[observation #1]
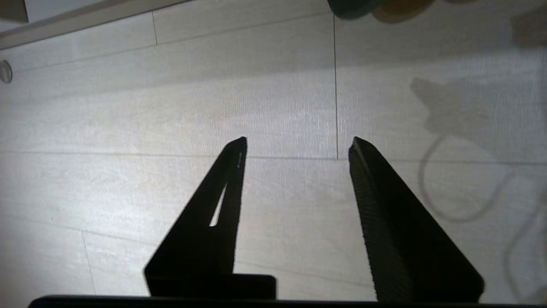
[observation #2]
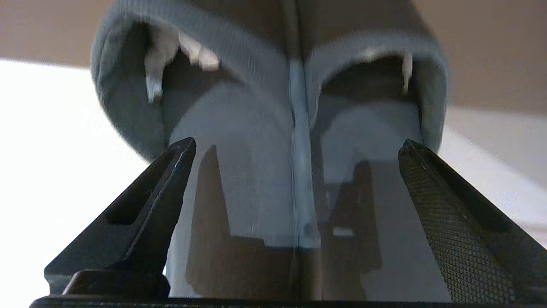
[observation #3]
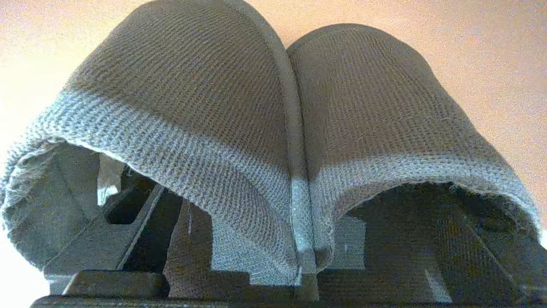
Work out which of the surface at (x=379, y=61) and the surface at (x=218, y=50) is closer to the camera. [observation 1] the surface at (x=379, y=61)
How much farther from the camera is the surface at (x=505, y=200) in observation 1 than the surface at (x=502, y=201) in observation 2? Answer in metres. 0.147 metres
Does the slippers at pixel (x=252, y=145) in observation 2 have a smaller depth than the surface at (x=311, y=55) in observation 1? yes
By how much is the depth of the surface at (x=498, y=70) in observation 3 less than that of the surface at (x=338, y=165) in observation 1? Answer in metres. 0.203 metres
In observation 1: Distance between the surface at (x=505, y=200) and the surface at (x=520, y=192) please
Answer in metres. 0.017 metres
